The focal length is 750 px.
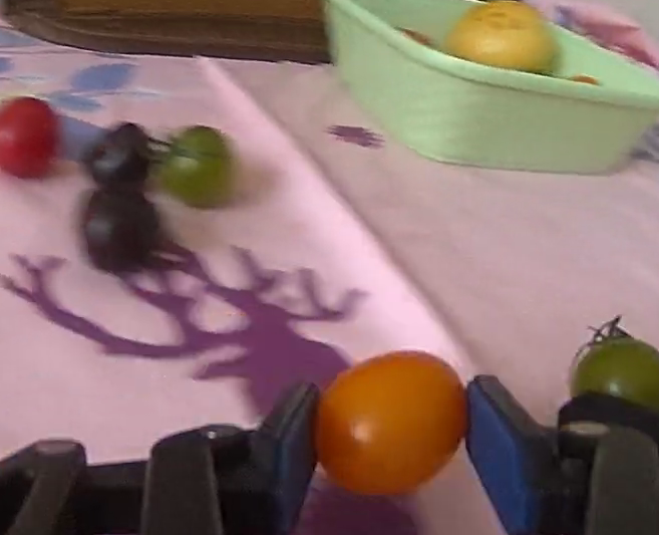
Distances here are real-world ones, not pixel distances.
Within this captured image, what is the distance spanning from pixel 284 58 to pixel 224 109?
0.114m

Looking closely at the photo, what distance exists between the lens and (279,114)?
347 millimetres

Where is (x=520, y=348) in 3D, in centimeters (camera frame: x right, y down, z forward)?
(6.2, 2.7, 23.9)

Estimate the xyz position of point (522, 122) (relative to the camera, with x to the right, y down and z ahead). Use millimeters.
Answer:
(89, -67, 335)

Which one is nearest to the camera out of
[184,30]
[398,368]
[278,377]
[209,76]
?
[398,368]

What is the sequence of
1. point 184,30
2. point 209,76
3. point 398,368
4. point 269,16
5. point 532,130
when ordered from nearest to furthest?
point 398,368 < point 532,130 < point 209,76 < point 184,30 < point 269,16

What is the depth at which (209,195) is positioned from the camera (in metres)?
0.257

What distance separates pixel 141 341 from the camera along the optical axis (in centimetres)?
20.2

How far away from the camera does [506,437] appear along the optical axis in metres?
0.120

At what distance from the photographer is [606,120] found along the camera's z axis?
0.351m

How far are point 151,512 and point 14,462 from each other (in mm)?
24

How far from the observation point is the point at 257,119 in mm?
318

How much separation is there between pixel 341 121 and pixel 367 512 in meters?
0.228

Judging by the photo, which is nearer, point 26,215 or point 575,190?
point 26,215

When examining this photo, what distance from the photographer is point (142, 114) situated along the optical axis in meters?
0.320

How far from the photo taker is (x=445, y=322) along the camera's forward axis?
241 millimetres

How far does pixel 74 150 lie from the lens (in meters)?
0.279

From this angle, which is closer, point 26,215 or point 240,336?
point 240,336

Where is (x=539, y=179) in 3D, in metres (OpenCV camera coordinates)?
(0.103, -0.043, 0.358)

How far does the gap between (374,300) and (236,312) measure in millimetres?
45

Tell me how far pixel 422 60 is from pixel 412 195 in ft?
0.192

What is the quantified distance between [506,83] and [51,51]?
23.3 cm

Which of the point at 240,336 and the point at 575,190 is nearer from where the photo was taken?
the point at 240,336
